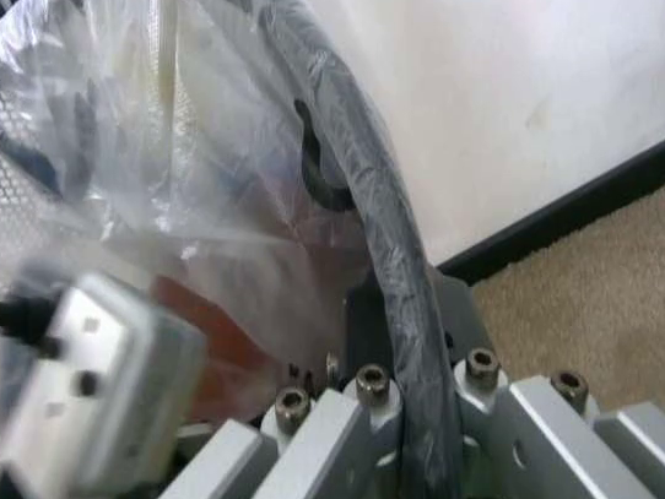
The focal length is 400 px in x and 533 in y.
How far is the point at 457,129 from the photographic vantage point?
44.1 cm

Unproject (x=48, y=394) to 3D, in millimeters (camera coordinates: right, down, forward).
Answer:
(-85, 33, 121)

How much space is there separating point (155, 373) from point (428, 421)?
8.4 cm

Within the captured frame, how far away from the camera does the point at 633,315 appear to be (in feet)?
1.424

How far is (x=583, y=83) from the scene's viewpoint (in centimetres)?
43.2

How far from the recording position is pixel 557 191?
49.9cm

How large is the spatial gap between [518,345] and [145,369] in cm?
46.2

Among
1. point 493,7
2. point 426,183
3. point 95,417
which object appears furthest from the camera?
point 426,183

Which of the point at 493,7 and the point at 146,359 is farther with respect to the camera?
the point at 493,7

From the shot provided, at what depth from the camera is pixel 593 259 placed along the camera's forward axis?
1.616ft

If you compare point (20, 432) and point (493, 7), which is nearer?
point (20, 432)

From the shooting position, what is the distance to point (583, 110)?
448mm

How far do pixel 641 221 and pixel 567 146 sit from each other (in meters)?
0.134

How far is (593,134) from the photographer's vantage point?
466 millimetres

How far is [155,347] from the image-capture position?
121 millimetres

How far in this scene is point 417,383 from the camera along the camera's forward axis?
87 mm

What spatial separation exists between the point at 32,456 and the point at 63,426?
0.012m

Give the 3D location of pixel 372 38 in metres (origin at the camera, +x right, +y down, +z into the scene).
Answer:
(0.039, -0.151, 0.385)

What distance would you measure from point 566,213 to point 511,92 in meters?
0.168

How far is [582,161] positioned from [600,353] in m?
0.179

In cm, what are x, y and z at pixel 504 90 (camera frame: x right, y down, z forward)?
(18.6, -12.9, 42.5)

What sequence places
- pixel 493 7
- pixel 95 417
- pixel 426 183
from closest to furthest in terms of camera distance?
pixel 95 417 < pixel 493 7 < pixel 426 183

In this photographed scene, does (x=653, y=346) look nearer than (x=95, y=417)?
No
